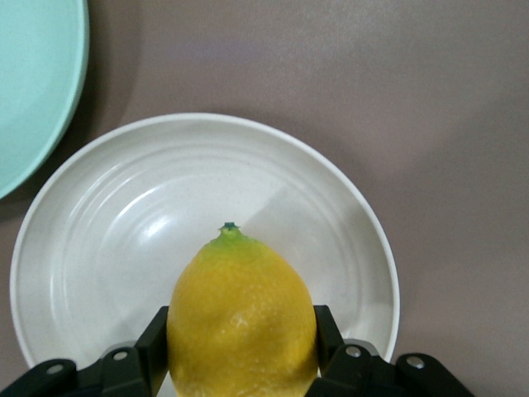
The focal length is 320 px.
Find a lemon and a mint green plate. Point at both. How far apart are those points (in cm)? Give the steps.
Lemon: pixel (241, 318), depth ≈ 10.8 cm
Mint green plate: pixel (45, 32), depth ≈ 15.4 cm
Difference in the image plane ≈ 15.7 cm
Depth difference = 15.4 − 10.8 = 4.6 cm
Straight-line distance = √(difference in the image plane² + depth difference²) = √(15.7² + 4.6²) = 16.4 cm
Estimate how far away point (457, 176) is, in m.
0.15
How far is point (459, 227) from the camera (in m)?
0.16
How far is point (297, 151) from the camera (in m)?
0.15
